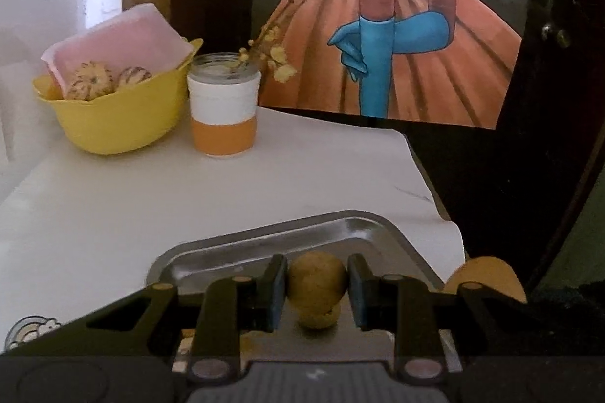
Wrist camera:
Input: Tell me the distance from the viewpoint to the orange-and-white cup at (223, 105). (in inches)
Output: 14.7 inches.
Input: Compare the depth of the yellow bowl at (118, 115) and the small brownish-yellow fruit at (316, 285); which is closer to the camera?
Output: The small brownish-yellow fruit.
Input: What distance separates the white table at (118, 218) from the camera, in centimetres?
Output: 30.1 centimetres.
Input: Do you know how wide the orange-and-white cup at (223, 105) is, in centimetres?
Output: 7.6 centimetres.
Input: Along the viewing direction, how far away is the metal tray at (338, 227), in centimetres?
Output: 30.7 centimetres.
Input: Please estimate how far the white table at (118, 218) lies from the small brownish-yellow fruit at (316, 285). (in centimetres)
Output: 24.9 centimetres.
